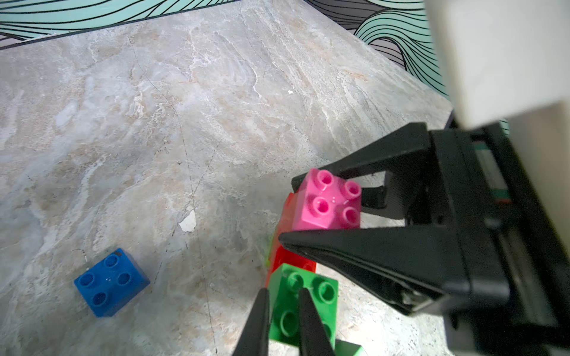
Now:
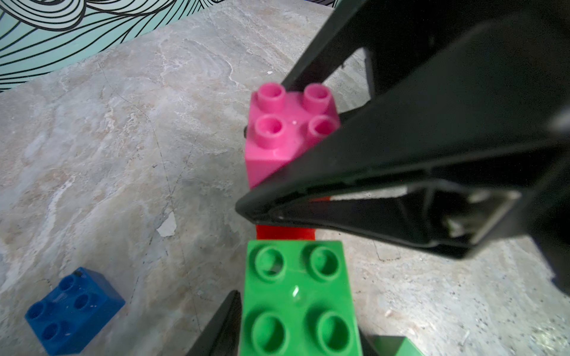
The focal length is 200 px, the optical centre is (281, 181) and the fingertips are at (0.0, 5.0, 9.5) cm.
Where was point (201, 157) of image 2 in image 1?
[221, 163]
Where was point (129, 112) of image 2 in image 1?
[158, 101]
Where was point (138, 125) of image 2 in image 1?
[166, 118]
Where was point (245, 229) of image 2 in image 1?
[253, 238]
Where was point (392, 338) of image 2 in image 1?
[350, 344]
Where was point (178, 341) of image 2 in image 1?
[191, 320]
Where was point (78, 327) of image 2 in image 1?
[119, 298]
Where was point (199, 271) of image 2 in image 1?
[212, 267]
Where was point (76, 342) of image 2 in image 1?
[114, 309]
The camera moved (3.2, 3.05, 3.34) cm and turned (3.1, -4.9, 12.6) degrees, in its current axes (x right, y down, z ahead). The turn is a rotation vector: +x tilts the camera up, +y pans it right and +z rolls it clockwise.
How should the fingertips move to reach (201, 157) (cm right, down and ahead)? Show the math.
Match in image 1: (221, 163)
Lens distortion: small
Corrected for the turn = (221, 163) rotated by (-3.1, 4.9, -12.6) degrees = (238, 185)
Disparity in x = 238 - 201 = 37 px
Pixels from centre = 238 - 281 = -43 px
Depth = (focal length · move right - pixels from centre · move ahead) / disparity = (200 · 3.2 - (-43) · 3.34) / 37 = (640 - (-143.62)) / 37 = 783.62 / 37 = 21.2 cm
Right of the camera = (x - centre x) · depth / focal length = (201 - 281) · 21.2 / 200 = -8.5 cm
Down from the camera = (y - centre y) · depth / focal length = (157 - 181) · 21.2 / 200 = -2.5 cm
From the fingertips = (right, down, depth) - fingertips = (-8.5, -2.5, 21.2) - (0.0, 5.0, 9.5) = (-8.5, -7.5, 11.7) cm
Between the fingers? no
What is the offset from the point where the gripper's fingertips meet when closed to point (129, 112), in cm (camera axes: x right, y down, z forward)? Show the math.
Match in image 1: (158, 101)
Lens distortion: small
Corrected for the turn = (158, 101) rotated by (-3.1, 4.9, -12.6) degrees = (170, 142)
Disparity in x = 170 - 129 = 41 px
Pixels from centre = 170 - 281 = -111 px
Depth = (focal length · move right - pixels from centre · move ahead) / disparity = (200 · 3.2 - (-111) · 3.34) / 41 = (640 - (-370.74)) / 41 = 1010.74 / 41 = 24.7 cm
Right of the camera ≈ -18.8 cm
Down from the camera ≈ -8.0 cm
From the fingertips = (right, down, depth) - fingertips = (-18.8, -8.0, 24.7) - (0.0, 5.0, 9.5) = (-18.8, -13.0, 15.2) cm
Between the fingers? no
